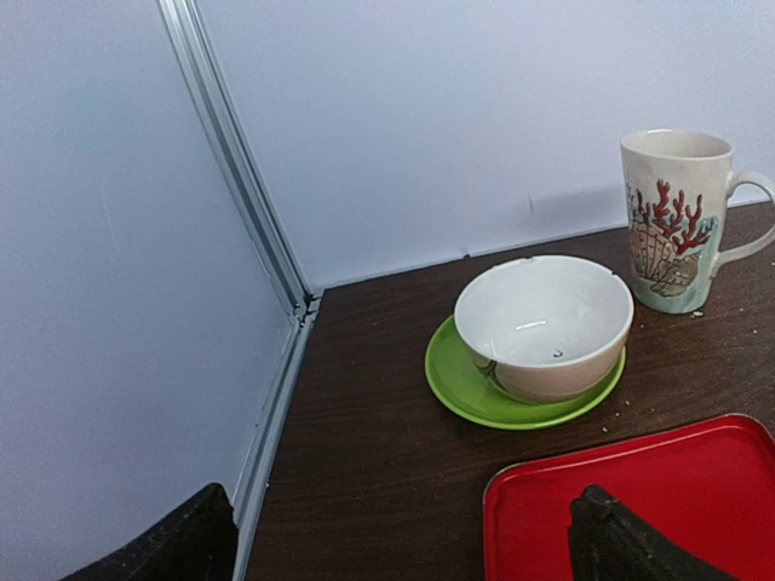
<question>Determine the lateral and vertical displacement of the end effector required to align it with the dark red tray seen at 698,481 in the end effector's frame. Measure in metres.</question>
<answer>Right 0.175 m, down 0.082 m</answer>
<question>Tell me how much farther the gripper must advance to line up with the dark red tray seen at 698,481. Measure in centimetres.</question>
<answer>5.8 cm</answer>
